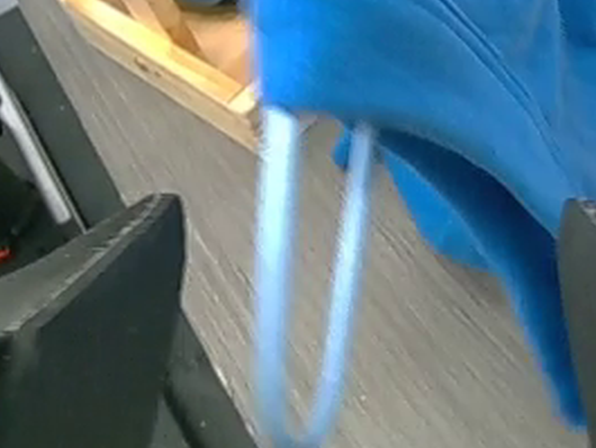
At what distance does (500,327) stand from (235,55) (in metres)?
0.29

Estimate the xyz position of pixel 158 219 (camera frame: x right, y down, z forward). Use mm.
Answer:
(-21, -1, 136)

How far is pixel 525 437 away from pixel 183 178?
285 mm

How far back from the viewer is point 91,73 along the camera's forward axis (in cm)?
69.8

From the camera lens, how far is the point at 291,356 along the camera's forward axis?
496 millimetres

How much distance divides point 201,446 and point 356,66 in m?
0.39

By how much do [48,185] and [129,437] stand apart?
535 mm

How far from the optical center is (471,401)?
446 mm

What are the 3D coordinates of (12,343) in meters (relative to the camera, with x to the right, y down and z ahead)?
(-0.027, 0.011, 0.088)

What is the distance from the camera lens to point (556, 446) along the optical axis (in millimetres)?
420

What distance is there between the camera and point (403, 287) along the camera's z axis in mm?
495

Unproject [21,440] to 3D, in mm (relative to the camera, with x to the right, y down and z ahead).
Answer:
(-26, 21, 91)

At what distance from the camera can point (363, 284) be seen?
1.656 feet

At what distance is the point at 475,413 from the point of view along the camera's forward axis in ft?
1.45

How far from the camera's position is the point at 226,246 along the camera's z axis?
1.820 ft

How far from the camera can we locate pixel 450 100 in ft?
0.49
